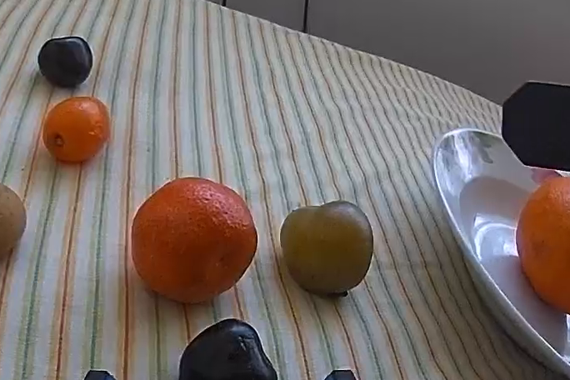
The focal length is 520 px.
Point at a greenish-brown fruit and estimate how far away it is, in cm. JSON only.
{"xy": [327, 247], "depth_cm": 16.8}
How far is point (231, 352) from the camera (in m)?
0.13
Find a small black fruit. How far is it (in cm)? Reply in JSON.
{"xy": [227, 366], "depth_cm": 12.7}
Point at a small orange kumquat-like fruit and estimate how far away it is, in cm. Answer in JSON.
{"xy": [75, 129], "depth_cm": 17.8}
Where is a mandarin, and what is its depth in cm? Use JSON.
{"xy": [194, 239], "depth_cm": 14.0}
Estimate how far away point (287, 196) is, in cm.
21.3
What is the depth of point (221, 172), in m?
0.21
